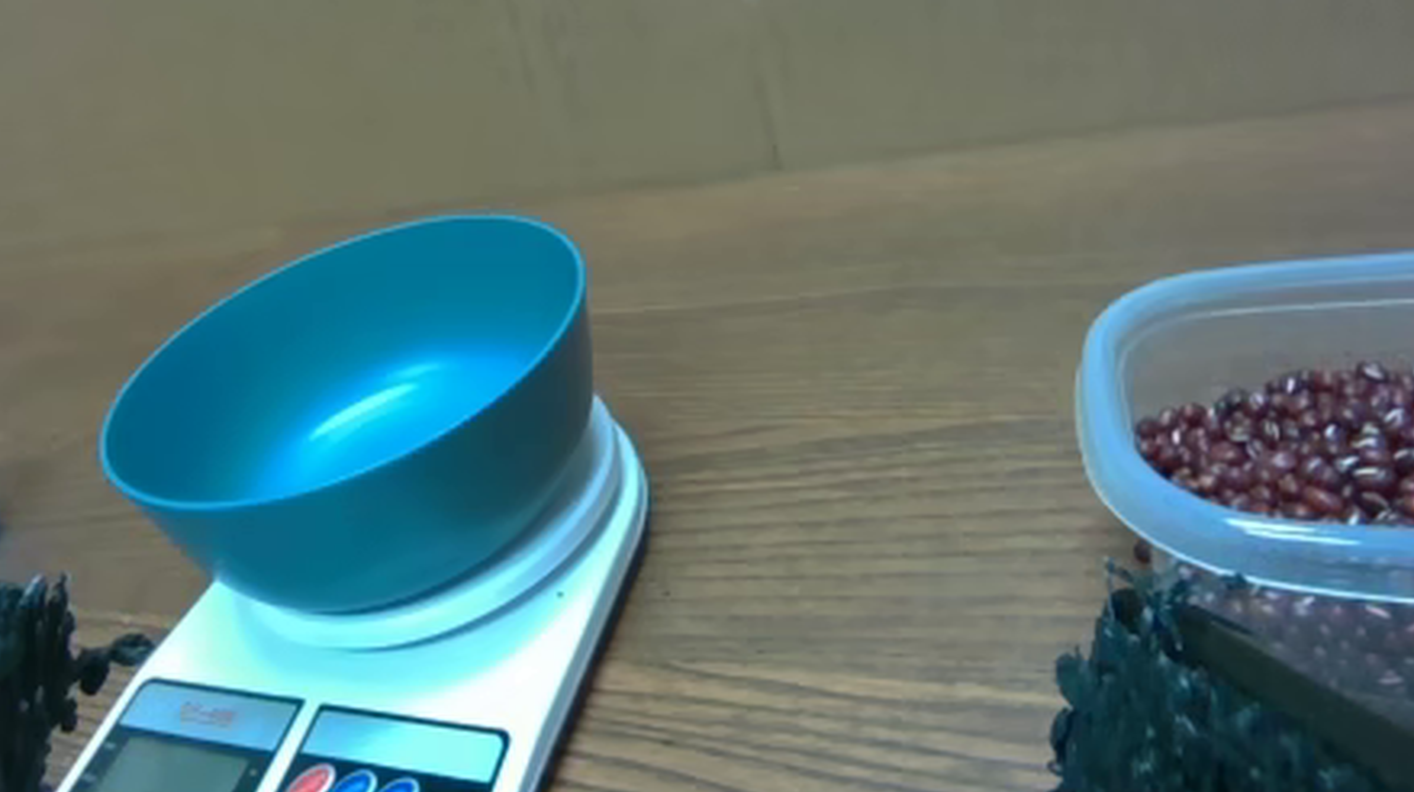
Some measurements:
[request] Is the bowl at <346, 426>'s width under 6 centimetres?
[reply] No
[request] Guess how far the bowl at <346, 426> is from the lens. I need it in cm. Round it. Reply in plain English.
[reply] I'd say 42 centimetres.
